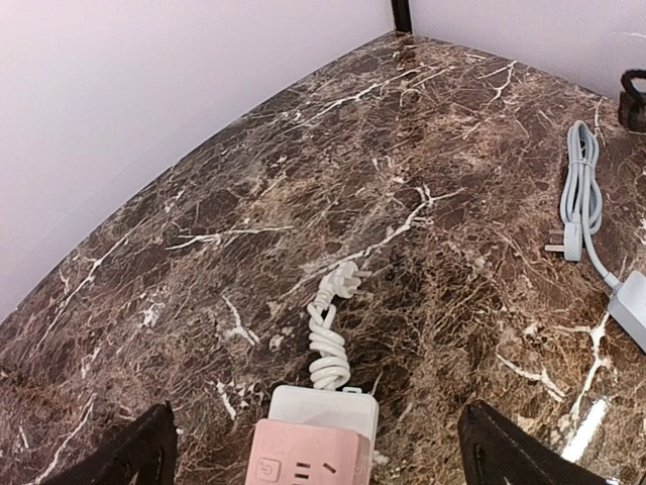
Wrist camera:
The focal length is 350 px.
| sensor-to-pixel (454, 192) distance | 355mm. |
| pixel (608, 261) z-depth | 256mm. |
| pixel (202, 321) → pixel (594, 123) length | 577mm. |
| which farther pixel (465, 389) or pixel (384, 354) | Pixel (384, 354). |
